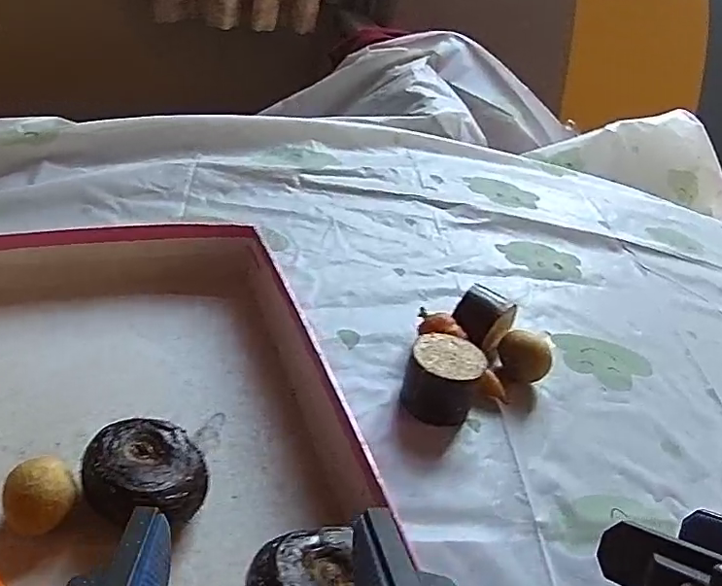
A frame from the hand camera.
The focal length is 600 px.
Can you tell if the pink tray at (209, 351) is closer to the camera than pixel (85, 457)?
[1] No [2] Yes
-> [1] No
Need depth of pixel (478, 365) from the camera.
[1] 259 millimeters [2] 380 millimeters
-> [1] 259 millimeters
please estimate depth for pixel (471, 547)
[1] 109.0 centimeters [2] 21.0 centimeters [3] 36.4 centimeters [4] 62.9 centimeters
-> [2] 21.0 centimeters
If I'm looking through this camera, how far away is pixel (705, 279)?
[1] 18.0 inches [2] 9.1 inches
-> [1] 18.0 inches
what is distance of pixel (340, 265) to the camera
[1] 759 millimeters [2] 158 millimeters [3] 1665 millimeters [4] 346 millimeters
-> [4] 346 millimeters
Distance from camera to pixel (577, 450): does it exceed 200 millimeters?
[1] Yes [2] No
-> [1] Yes
